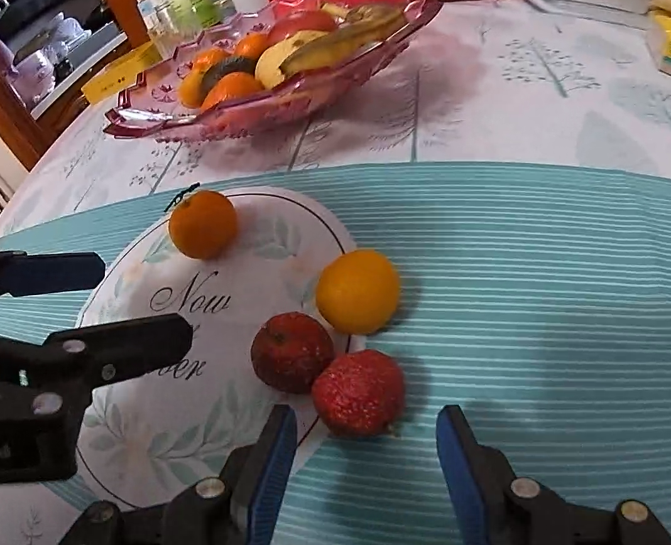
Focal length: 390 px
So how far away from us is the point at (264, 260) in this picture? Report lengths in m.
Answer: 0.205 m
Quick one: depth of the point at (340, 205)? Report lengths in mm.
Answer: 214 mm
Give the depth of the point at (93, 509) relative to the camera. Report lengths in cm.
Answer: 6.0 cm
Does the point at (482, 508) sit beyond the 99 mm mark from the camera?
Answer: No
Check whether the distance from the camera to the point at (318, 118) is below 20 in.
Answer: Yes
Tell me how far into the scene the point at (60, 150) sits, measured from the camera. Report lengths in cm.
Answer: 51.3 cm
